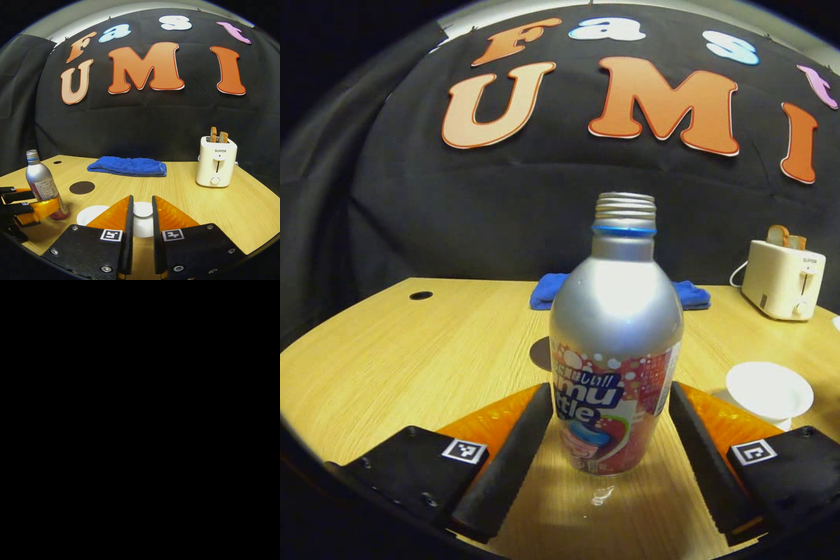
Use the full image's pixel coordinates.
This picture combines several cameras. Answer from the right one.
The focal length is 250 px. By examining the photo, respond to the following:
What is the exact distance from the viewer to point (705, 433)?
73 millimetres

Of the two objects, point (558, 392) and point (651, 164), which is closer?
point (558, 392)

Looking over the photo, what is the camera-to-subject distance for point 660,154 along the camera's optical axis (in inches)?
17.53

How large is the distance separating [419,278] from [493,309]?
0.291 metres

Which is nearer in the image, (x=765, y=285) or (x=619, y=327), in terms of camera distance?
(x=619, y=327)

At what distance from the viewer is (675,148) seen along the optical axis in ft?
1.430

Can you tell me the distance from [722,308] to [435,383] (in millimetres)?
510

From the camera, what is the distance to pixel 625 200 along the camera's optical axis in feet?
0.316

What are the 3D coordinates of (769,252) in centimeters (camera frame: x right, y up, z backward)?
(41.8, 6.7, -36.9)

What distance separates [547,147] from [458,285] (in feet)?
1.293

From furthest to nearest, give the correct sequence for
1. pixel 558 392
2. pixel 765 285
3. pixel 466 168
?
pixel 466 168
pixel 765 285
pixel 558 392

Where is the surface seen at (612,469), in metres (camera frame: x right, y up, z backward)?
(0.026, -0.140, -0.115)

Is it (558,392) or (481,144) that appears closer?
(558,392)

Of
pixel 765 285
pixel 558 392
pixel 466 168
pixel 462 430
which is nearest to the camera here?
pixel 462 430

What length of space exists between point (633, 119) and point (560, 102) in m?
0.165

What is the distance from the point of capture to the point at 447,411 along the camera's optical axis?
192mm

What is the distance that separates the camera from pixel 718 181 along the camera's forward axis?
18.13 inches

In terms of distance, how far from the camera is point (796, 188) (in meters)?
0.390

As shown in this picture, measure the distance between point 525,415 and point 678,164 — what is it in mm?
572

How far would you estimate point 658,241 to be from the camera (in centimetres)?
52.7

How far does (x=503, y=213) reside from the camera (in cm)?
51.3

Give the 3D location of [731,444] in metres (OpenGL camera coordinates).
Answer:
(0.063, -0.075, -0.059)

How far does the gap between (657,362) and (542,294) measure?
36.7cm
